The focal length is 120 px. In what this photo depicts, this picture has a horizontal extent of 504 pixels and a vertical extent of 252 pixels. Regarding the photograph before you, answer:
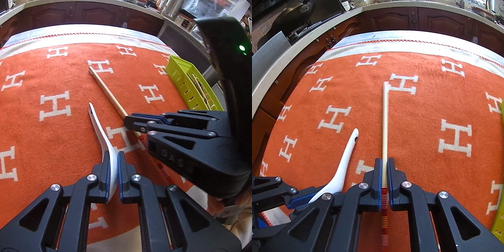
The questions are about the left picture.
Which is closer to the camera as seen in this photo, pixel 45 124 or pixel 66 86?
pixel 45 124

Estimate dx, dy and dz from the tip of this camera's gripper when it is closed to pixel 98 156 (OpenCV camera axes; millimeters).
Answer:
(-20, 7, 8)

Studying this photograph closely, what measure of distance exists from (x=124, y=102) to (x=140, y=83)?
0.068 metres

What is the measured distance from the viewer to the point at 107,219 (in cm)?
10.7

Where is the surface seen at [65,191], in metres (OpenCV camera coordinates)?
(-0.040, 0.045, 0.064)

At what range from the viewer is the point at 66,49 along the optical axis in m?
0.203

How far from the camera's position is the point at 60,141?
0.128 metres

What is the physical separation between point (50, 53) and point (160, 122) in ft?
0.836

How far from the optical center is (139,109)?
7.61 inches

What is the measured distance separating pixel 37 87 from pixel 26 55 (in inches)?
4.92

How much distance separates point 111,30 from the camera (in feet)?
1.081

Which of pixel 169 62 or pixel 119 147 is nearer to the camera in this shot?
pixel 119 147

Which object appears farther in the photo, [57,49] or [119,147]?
[57,49]

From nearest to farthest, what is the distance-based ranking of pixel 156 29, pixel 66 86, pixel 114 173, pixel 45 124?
pixel 114 173
pixel 45 124
pixel 66 86
pixel 156 29

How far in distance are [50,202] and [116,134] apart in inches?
4.76

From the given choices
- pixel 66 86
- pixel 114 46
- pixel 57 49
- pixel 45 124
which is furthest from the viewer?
pixel 114 46

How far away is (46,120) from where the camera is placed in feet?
0.430

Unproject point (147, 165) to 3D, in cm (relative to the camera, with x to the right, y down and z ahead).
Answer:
(3.0, 5.4, 15.5)

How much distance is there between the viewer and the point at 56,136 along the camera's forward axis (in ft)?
0.422

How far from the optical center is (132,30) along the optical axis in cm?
40.0

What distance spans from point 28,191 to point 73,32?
1.308 ft

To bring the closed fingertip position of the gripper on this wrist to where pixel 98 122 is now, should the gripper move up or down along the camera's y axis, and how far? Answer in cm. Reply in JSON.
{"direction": "up", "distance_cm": 3.4}

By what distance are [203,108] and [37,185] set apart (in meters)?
0.301

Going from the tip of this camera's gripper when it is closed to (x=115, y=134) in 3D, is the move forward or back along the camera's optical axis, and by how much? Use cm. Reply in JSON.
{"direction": "forward", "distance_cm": 2.8}

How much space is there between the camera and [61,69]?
0.572 feet

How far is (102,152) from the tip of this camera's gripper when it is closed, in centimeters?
1.5

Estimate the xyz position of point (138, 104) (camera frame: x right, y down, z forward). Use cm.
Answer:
(2.1, -3.6, 19.7)
